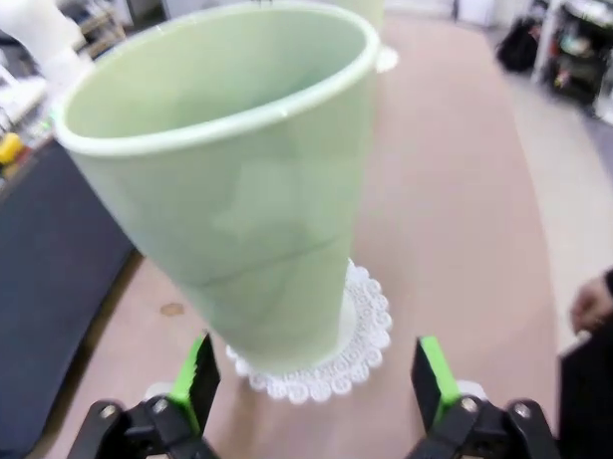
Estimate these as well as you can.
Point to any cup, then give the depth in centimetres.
column 240, row 182, 7 centimetres
